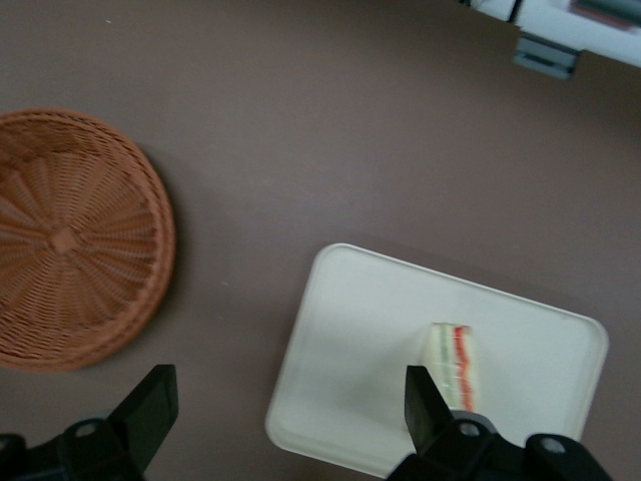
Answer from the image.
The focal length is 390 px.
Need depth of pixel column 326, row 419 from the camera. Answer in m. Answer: 0.483 m
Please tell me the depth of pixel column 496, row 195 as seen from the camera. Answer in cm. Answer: 48.8 cm
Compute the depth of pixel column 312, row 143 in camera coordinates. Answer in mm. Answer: 486 mm
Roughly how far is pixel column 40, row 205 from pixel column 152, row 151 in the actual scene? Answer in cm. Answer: 14.9 cm
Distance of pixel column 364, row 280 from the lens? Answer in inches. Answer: 19.0 in
